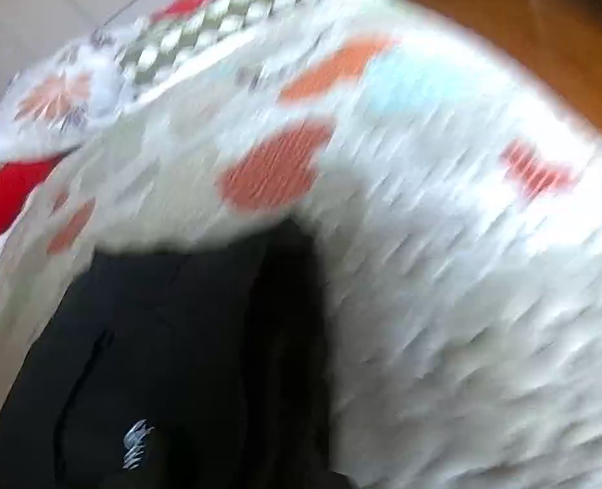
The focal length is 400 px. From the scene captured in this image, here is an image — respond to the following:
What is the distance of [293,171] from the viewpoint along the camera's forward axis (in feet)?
0.840

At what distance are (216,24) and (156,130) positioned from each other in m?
0.280

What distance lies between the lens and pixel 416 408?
0.127 meters

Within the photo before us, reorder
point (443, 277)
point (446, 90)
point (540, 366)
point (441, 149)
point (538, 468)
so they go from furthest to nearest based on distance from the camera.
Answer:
point (446, 90)
point (441, 149)
point (443, 277)
point (540, 366)
point (538, 468)

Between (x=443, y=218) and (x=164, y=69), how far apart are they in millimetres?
636

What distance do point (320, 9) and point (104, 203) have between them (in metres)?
0.411

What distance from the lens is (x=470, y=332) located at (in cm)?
13.8

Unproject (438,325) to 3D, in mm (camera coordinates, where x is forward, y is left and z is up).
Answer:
(146, -54, -28)

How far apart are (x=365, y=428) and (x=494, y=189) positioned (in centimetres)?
13.0

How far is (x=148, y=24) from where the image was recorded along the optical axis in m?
0.861

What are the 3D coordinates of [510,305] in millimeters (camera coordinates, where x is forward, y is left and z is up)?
(138, -82, -18)

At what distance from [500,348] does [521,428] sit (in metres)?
0.031

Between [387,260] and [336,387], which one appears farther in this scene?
[387,260]

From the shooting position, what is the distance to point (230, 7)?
0.589 meters

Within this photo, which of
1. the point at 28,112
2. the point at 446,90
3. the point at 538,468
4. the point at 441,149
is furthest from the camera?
the point at 28,112

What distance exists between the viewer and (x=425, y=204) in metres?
0.192

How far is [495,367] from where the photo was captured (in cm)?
12.5

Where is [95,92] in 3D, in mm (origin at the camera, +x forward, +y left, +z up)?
(712, 398, 342)

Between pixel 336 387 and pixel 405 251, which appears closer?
pixel 336 387

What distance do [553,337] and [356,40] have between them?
330 millimetres

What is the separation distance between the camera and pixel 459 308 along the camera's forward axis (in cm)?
14.7

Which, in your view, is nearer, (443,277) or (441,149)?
(443,277)

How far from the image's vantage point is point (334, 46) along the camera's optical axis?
369 mm
